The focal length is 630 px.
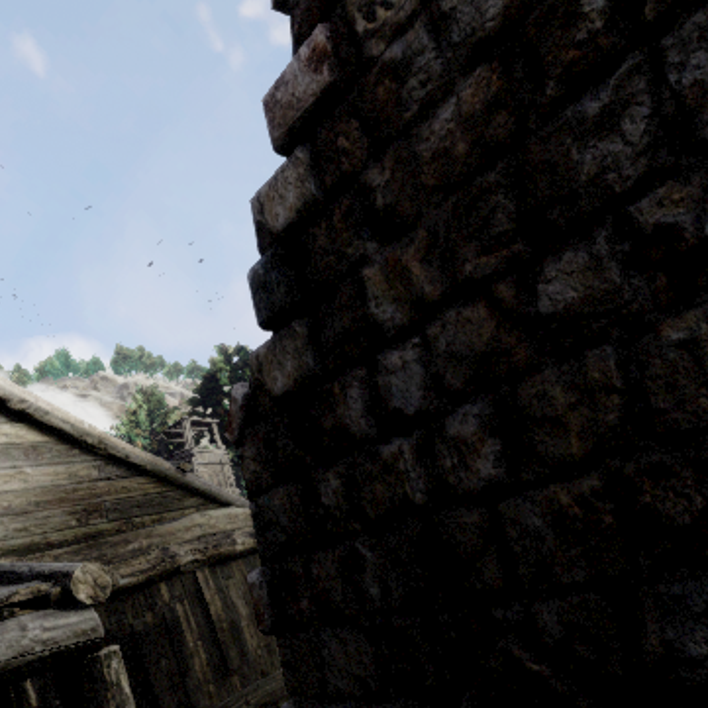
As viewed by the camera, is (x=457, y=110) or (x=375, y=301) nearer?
(x=457, y=110)

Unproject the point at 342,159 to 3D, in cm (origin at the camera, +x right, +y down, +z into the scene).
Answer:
(-3, -92, 334)

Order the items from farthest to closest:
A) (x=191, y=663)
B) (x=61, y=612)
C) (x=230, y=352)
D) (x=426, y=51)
(x=230, y=352) > (x=191, y=663) > (x=61, y=612) > (x=426, y=51)

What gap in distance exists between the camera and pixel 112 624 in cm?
870

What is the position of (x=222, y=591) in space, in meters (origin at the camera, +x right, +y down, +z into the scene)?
(-2.10, 3.87, 10.02)

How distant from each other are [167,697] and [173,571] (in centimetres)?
179

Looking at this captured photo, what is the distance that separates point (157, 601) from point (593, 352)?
8.81 m

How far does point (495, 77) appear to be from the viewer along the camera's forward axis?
2.59 metres

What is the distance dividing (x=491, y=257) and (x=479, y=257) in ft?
0.20

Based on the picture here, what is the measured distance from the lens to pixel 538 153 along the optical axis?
94.4 inches

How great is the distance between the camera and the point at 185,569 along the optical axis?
9.68 meters

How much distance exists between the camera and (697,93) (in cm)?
194

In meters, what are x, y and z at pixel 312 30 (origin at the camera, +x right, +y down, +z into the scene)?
(-0.17, -1.60, 3.58)

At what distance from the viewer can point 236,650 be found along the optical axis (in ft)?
31.4

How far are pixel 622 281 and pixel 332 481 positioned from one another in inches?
72.8

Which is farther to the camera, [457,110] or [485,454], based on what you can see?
[457,110]

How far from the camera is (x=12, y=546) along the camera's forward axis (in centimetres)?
843

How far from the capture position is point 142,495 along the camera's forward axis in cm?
989

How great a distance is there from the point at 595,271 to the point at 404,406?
109 centimetres

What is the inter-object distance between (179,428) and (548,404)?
44.7 m

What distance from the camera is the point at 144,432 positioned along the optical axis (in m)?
54.3

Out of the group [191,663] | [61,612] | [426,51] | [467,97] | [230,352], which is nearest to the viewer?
[467,97]

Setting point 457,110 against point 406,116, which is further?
point 406,116
